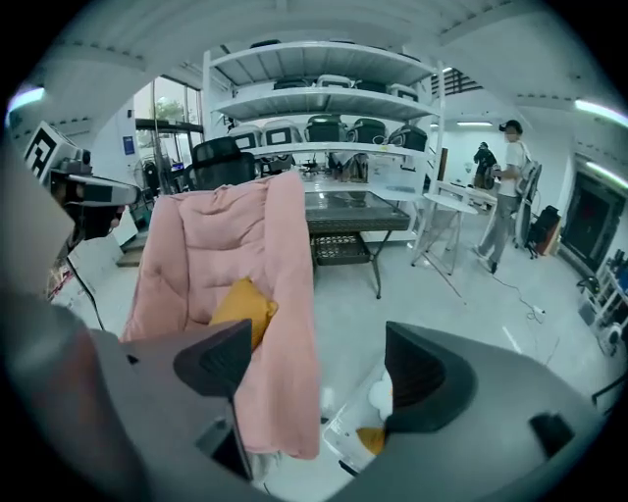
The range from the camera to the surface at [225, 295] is 509 millimeters.
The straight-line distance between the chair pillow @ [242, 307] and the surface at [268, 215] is 304 millimeters.
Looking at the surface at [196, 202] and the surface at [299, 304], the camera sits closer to the surface at [299, 304].
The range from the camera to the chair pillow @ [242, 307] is 361 millimeters.
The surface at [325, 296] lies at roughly 1104 millimeters from the camera.
